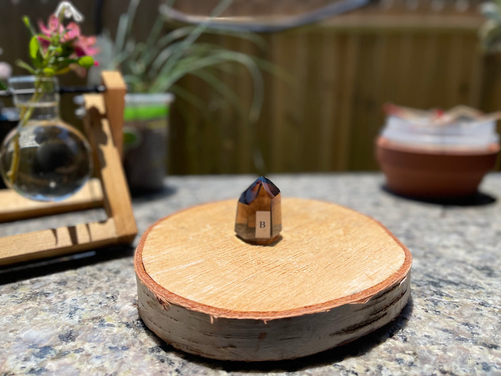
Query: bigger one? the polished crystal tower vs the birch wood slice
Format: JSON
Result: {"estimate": "birch wood slice"}
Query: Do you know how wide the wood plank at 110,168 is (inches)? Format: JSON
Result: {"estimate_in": 0.6}
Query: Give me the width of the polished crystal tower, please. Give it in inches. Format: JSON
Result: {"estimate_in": 1.0}
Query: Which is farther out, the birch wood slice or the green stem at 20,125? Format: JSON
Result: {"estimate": "green stem"}
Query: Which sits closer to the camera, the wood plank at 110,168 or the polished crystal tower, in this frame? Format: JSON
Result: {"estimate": "polished crystal tower"}
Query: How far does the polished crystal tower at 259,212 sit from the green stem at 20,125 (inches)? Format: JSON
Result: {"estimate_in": 6.3}
